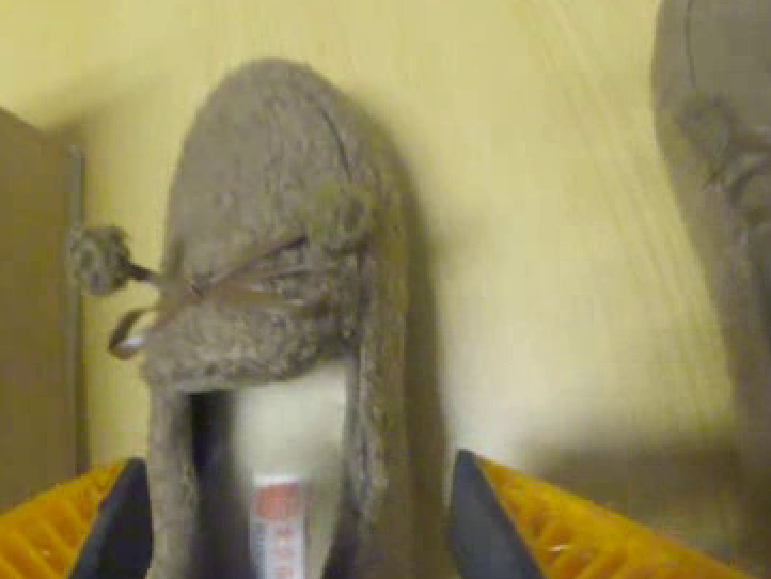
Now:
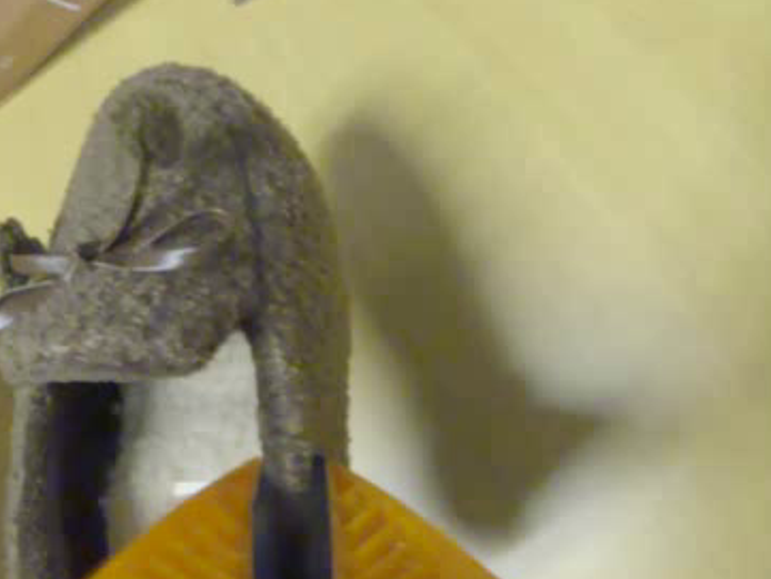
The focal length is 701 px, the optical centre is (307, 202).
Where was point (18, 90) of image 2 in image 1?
out of view
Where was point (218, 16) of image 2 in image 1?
out of view
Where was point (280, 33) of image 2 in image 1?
out of view
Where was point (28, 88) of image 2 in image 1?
out of view
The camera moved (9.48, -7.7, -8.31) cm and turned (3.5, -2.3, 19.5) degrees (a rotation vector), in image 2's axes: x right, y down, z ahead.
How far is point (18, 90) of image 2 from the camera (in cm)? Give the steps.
In image 1: out of view, so can't triangulate
Depth ≈ 51.5 cm
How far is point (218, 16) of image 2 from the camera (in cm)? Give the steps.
In image 1: out of view, so can't triangulate
Depth ≈ 42.2 cm
